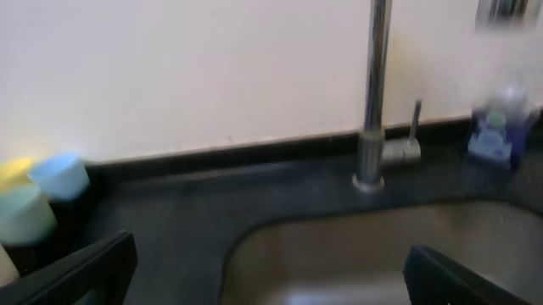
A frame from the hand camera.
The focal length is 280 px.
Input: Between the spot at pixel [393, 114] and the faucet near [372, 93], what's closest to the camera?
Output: the faucet near [372, 93]
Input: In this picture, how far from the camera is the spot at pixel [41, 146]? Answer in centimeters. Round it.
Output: 51 cm
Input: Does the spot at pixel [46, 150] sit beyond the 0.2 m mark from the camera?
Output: yes
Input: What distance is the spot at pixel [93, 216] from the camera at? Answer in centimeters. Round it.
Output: 48 cm
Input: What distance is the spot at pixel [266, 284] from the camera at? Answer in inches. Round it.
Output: 17 in
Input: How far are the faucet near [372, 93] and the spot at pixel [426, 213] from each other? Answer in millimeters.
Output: 205 mm
